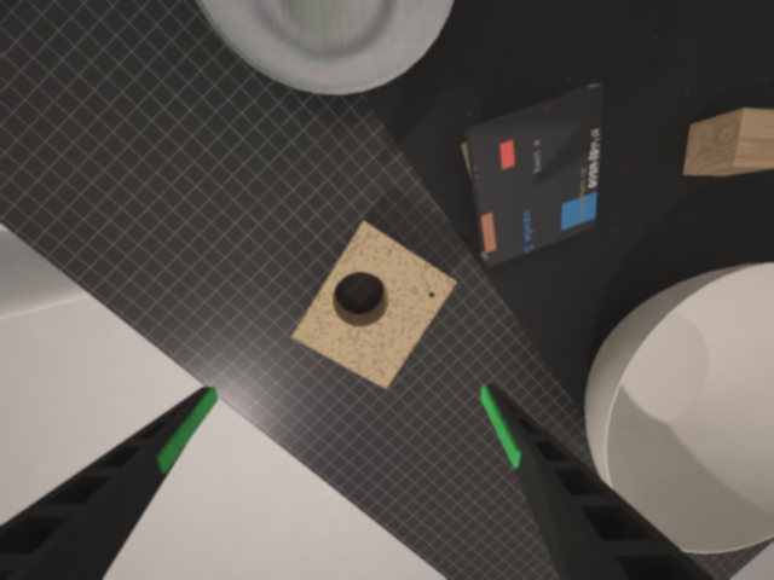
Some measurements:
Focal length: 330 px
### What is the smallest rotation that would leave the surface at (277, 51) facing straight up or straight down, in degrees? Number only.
36

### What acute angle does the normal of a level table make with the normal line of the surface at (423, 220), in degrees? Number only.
0

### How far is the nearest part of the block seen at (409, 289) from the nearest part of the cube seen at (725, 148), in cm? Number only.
22

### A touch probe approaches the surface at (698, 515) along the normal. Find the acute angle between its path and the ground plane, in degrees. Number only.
27

